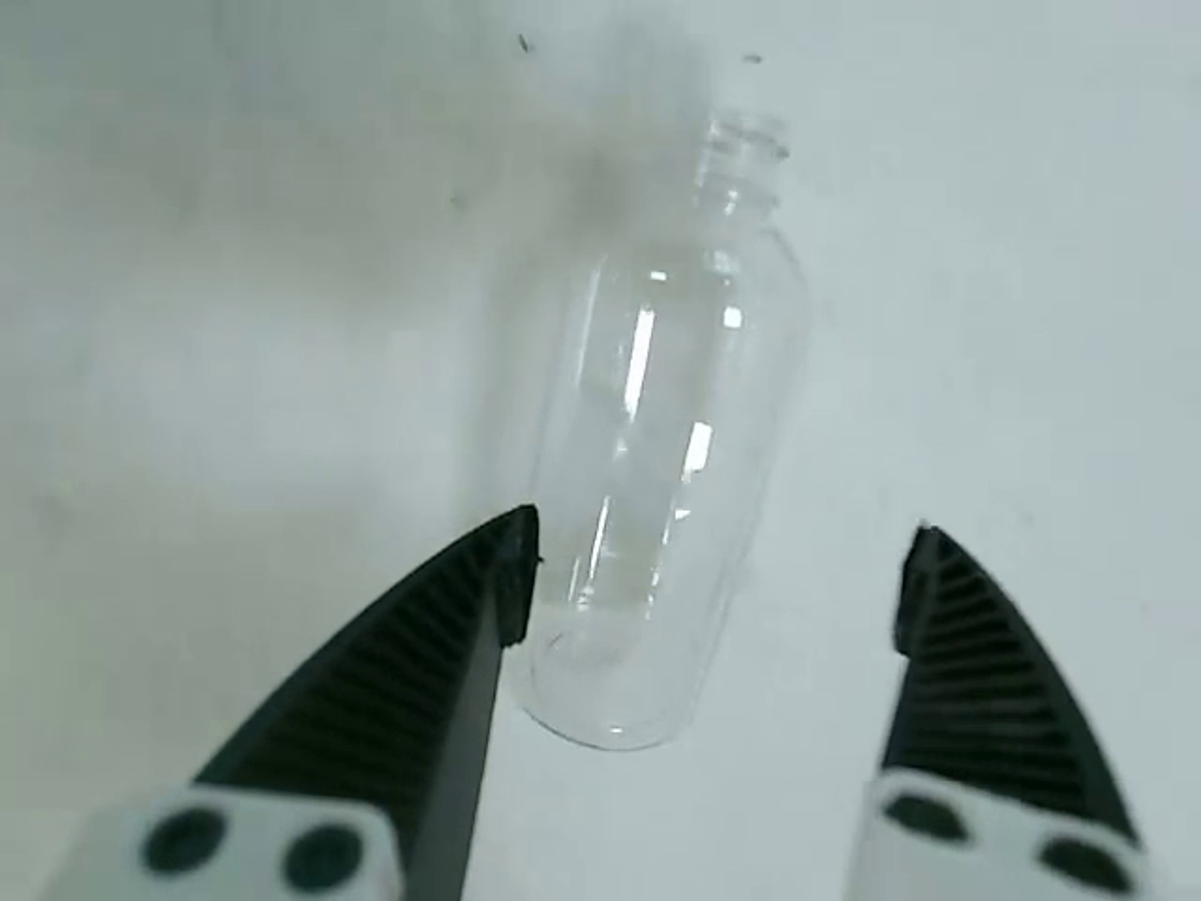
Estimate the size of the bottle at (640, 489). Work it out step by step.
True size ≈ 14.6 cm
Endpoints: (573, 739), (742, 116)
Size in pixels = √((742 − 573)² + (739 − 116)²) = 646 px
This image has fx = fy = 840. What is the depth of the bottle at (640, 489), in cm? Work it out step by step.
Distance = focal length × true size ÷ size in pixels = 840 × 14.6 ÷ 646 = 19.0 cm
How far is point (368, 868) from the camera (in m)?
0.069
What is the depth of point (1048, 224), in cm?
17.4
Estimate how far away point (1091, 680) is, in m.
0.220
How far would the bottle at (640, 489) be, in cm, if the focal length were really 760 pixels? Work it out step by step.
Distance = focal length × true size ÷ size in pixels = 760 × 14.6 ÷ 646 = 17.2 cm
